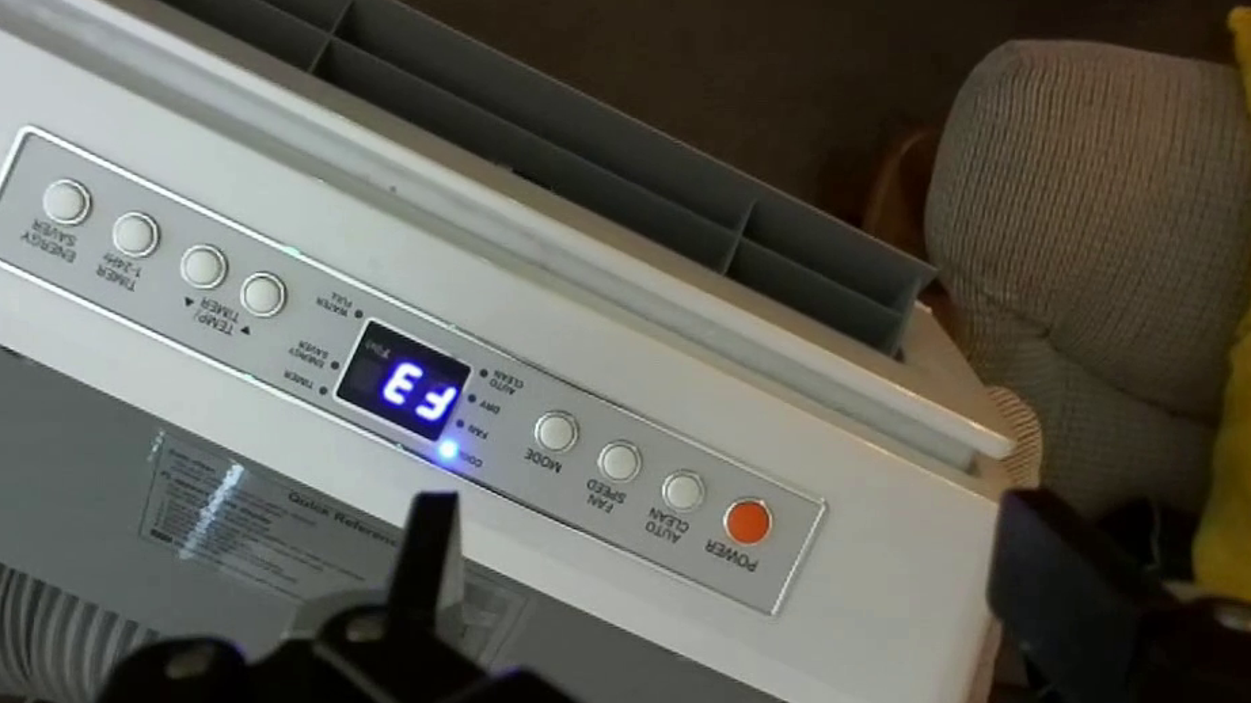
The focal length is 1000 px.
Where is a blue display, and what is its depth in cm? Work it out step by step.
Location: (405, 380)
Opposite edges: (352, 358), (454, 405)
Size in the image = sqrt((454 - 352)**2 + (405 - 358)**2) = 112 px
Physical size ~ 4.0 cm
Distance = focal length * physical size / size in the image = 1000 * 4.0 / 112 = 35.7 cm
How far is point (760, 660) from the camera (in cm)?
36.6
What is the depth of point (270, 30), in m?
0.399
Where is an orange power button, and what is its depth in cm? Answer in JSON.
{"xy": [748, 516], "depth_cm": 36.1}
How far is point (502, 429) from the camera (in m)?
0.355
